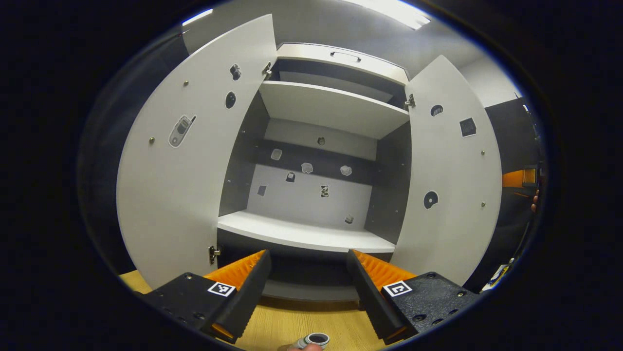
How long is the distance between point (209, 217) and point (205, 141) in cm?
17.7

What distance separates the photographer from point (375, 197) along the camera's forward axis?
0.548m

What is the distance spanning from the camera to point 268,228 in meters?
0.372

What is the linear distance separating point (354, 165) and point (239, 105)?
0.473 m

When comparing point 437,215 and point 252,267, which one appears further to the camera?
point 437,215

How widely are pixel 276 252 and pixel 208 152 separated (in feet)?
1.611

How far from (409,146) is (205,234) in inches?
22.53

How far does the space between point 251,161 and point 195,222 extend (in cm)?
34.0

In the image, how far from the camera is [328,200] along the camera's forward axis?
58.9 centimetres

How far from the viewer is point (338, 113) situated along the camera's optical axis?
472mm

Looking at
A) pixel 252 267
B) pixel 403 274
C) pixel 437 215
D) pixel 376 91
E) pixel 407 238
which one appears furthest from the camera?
pixel 376 91

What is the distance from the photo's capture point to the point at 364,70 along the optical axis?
384 mm

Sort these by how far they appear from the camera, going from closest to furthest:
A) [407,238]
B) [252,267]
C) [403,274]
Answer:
[403,274], [252,267], [407,238]

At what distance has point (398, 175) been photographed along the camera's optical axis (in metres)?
0.422

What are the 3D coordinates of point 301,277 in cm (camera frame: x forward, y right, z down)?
(42.4, -3.2, 38.2)

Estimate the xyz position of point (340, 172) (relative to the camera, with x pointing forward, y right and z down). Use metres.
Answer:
(0.593, 0.117, -0.021)

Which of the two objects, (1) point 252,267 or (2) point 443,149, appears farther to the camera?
(2) point 443,149

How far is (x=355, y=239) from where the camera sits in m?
0.405

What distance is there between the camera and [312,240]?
339 mm

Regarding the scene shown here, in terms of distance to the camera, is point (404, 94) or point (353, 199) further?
point (353, 199)

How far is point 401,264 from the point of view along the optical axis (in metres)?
0.270

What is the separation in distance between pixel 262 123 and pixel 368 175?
46.7 cm

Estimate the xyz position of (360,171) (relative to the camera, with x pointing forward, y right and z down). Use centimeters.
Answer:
(59.8, 20.0, -2.8)
